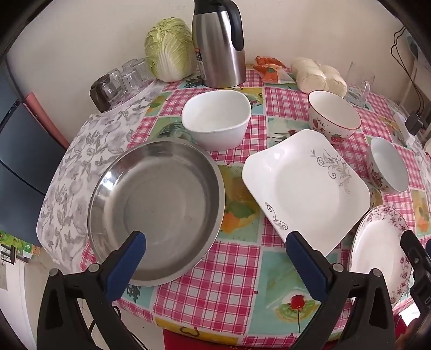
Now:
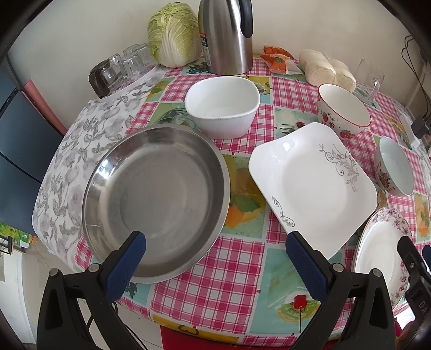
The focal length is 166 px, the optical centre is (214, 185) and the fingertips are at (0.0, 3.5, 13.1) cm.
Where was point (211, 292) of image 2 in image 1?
[211, 294]
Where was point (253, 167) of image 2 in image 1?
[246, 176]
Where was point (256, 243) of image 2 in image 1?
[251, 246]
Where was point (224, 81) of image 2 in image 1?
[218, 95]
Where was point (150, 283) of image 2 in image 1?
[152, 285]
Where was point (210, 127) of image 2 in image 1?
[206, 140]
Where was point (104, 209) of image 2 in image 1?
[108, 219]
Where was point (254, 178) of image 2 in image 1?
[247, 186]
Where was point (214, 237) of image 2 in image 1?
[211, 241]
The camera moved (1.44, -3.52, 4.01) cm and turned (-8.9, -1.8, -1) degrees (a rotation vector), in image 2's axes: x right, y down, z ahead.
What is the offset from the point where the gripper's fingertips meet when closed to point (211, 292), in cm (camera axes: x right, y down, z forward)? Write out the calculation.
Match in image 1: (211, 294)
Lens distortion: too large to triangulate
Estimated depth ≈ 16.6 cm
Right of the camera ≈ -0.4 cm
Down from the camera ≈ 12.7 cm
Offset = (right, down, depth) - fingertips = (-0.4, 12.7, 16.6) - (0.0, 3.5, 13.1) = (-0.4, 9.2, 3.5) cm
Between the fingers? no
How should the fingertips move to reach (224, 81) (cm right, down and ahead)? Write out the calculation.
Match in image 1: (218, 95)
Lens distortion: too large to triangulate
Estimated depth ≈ 24.9 cm
Right of the camera ≈ 1.6 cm
Down from the camera ≈ -18.2 cm
Offset = (right, down, depth) - fingertips = (1.6, -18.2, 24.9) - (0.0, 3.5, 13.1) = (1.6, -21.7, 11.8) cm
Between the fingers? no
